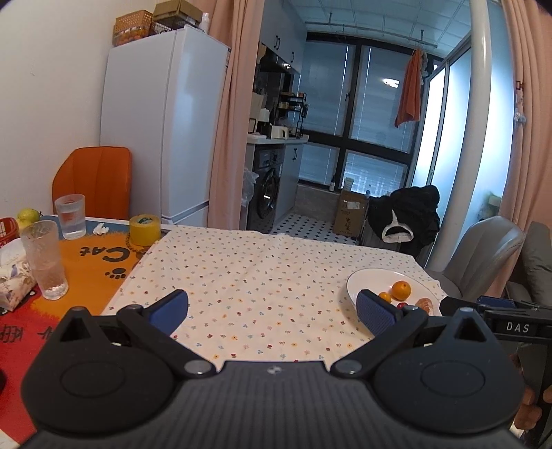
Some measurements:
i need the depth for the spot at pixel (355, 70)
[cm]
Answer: 241.5 cm
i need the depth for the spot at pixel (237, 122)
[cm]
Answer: 127.9 cm
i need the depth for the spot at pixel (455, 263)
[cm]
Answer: 117.0 cm
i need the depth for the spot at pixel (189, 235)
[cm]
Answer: 62.3 cm
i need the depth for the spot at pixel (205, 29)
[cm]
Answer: 98.9 cm
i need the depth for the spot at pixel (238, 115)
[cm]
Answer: 126.8 cm
